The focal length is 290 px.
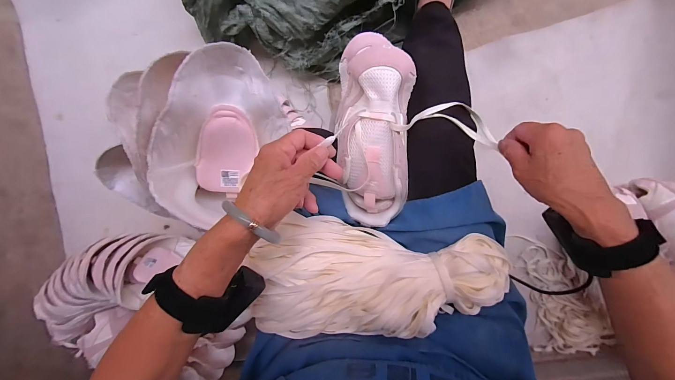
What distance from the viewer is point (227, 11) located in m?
0.636

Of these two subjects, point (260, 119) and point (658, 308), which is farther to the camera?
point (260, 119)

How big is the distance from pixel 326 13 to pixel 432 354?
0.613 m

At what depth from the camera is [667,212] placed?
0.595m

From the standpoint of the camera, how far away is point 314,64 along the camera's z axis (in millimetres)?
646

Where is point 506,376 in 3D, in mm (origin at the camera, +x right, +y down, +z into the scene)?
(207, 229, 353)

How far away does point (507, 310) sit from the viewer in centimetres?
36.5

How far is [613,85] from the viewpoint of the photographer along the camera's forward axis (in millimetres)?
686

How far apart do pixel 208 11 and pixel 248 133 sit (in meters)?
0.439

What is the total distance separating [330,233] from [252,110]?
184mm

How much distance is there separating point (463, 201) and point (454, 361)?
0.618 ft

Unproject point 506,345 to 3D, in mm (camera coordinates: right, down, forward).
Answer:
(207, 190, 353)

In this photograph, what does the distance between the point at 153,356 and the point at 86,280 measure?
56.5 centimetres

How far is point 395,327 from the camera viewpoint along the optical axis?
0.326m

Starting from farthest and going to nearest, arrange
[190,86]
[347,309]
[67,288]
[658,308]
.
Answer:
[67,288]
[347,309]
[190,86]
[658,308]

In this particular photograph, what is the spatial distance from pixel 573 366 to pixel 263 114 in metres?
0.950

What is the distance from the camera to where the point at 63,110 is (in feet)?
2.566

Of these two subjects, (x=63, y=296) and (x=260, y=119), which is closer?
(x=260, y=119)

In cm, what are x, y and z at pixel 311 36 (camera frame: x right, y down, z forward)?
(-5.5, -32.9, 62.1)

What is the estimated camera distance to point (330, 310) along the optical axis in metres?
0.351

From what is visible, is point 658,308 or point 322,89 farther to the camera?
point 322,89

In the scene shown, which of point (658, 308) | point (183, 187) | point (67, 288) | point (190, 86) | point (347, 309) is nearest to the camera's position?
point (658, 308)

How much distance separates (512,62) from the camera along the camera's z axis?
69.4 centimetres
